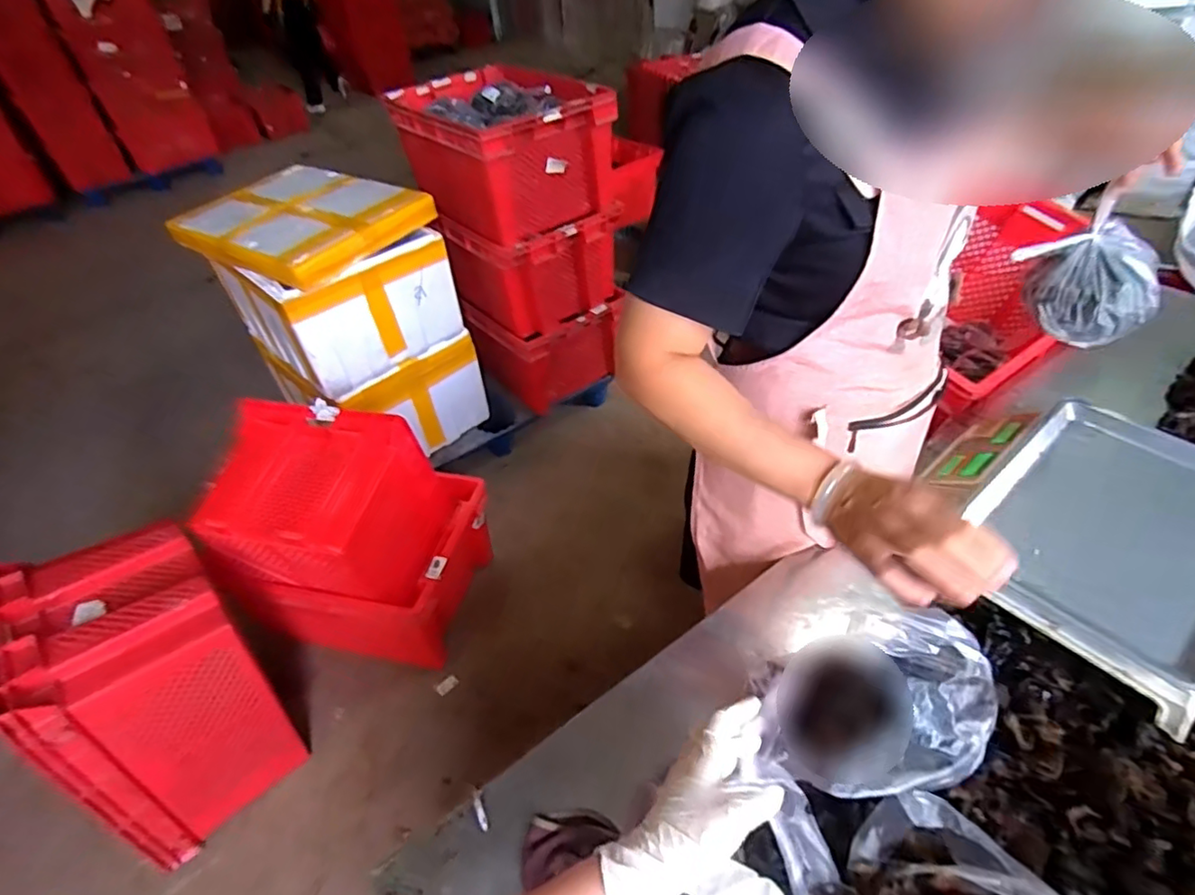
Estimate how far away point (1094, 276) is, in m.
0.685
